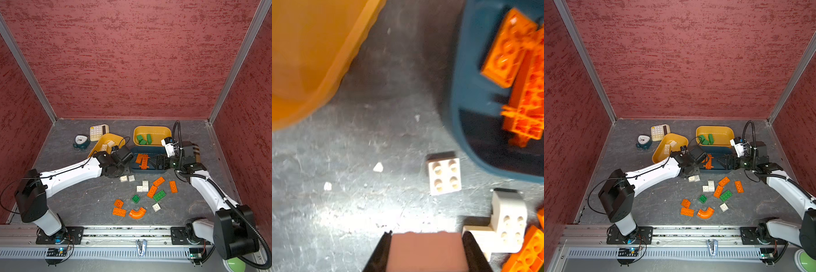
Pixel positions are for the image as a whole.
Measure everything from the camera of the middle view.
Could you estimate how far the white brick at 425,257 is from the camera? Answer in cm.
around 7.6 centimetres
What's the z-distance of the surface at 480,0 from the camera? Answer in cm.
around 17.4 centimetres
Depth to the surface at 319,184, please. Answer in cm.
around 19.1 centimetres
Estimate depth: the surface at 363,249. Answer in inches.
around 8.0 inches
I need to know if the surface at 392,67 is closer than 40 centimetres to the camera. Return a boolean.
true
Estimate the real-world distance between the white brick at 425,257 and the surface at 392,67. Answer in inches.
around 6.0 inches
